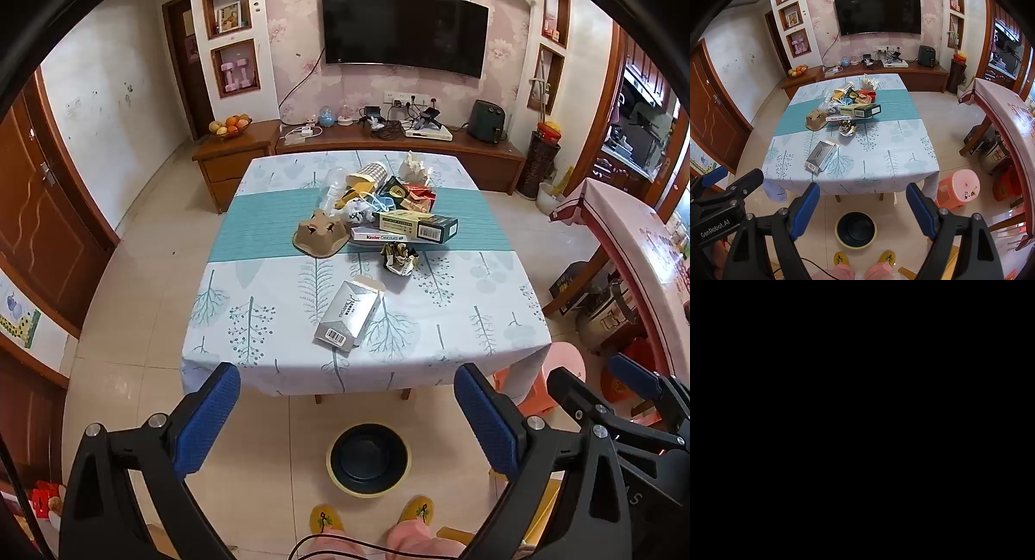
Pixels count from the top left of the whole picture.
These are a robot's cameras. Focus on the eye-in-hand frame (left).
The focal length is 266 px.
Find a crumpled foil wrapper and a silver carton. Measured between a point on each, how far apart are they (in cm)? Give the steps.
Crumpled foil wrapper: pixel (400, 257), depth: about 44.4 cm
Silver carton: pixel (348, 317), depth: about 42.3 cm
Gap in the image plane: about 13.3 cm
Depth gap = 44.4 - 42.3 = 2.1 cm
Distance = sqrt(gap in the image plane^2 + depth gap^2) = sqrt(13.3^2 + 2.1^2) = 13.5 cm
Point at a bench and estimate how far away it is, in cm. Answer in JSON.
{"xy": [242, 345], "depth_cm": 40.4}
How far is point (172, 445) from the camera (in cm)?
6.4
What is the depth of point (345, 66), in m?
1.282
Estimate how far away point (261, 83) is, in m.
1.249
